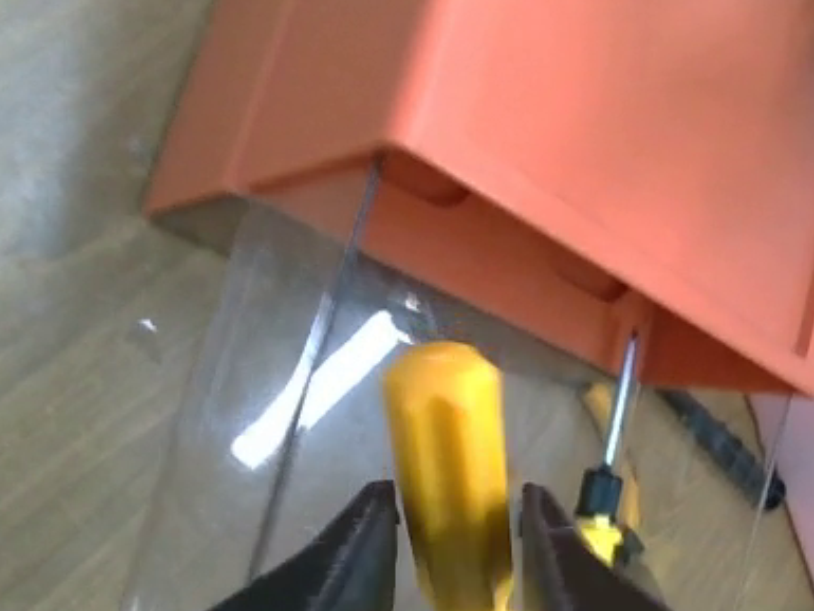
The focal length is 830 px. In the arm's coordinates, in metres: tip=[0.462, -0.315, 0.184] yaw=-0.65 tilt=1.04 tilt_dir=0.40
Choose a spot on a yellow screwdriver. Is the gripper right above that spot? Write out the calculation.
Yellow screwdriver: pixel (442, 394)
Spot straight below the gripper: (458, 499)
Gap right in the picture ≈ -0.016 m
Gap up in the picture ≈ 0.019 m
Picture right, in the arm's axes = (cos(yaw), sin(yaw)) = (cos(-0.65), sin(-0.65)) = (0.796, -0.605)
Picture up, in the arm's axes = (-sin(yaw), cos(yaw)) = (0.605, 0.796)
Move = gap right × picture right + gap up × picture up = -0.016 × (0.796, -0.605) + 0.019 × (0.605, 0.796) = (-0.001, 0.025) m
Target = tip + move = (0.462, -0.315) + (-0.001, 0.025) = (0.461, -0.290) m
Distance to move = √((-0.001)² + 0.025²) = 0.025 m
Lined up (within 0.02 m)? 0.025 ≥ 0.02, so no
